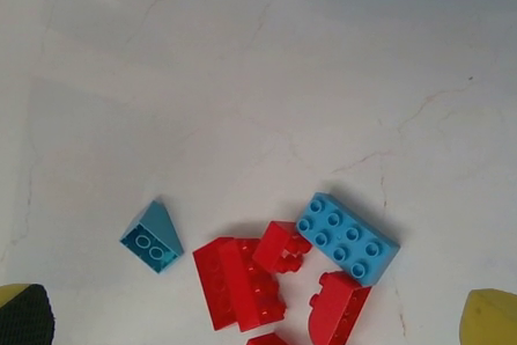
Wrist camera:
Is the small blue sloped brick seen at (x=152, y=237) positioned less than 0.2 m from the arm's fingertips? No
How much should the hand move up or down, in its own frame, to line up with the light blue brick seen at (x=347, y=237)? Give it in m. 0.113 m down
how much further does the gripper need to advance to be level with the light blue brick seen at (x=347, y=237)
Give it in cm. 16.7 cm
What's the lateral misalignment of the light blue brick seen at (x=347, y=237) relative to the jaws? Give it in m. 0.061 m to the right
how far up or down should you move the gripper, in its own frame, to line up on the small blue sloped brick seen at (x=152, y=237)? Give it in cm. 18.3 cm down
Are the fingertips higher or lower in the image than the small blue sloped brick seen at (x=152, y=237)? Lower
